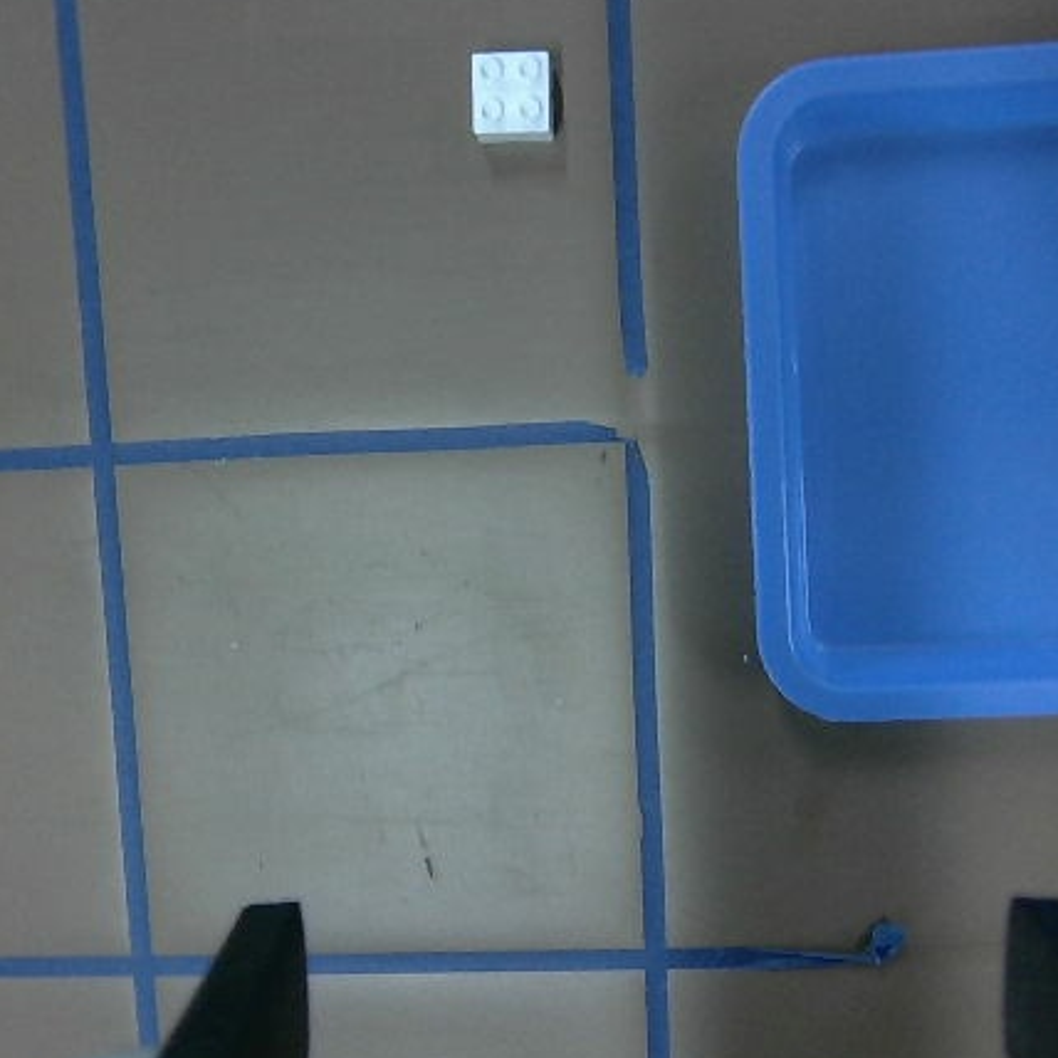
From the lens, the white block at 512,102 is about 19 in away.
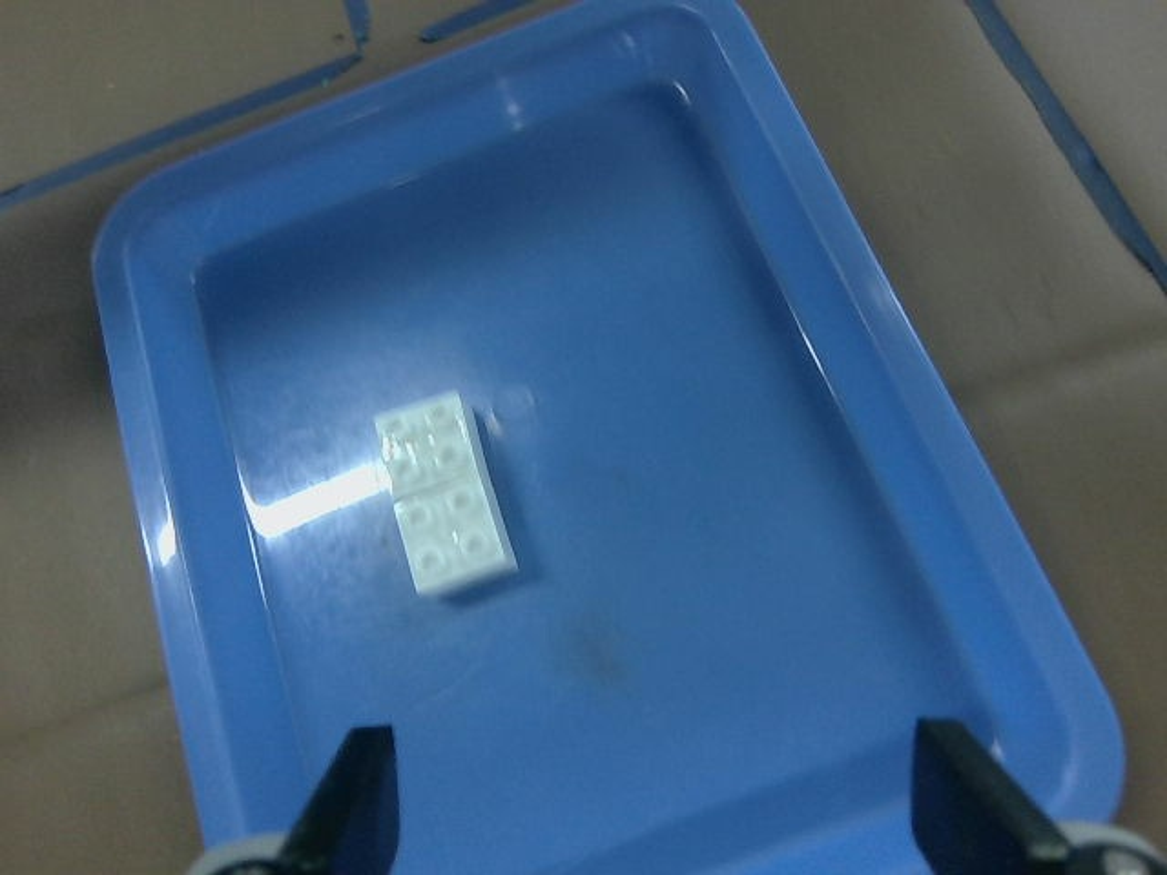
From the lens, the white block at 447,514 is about 11 in away.
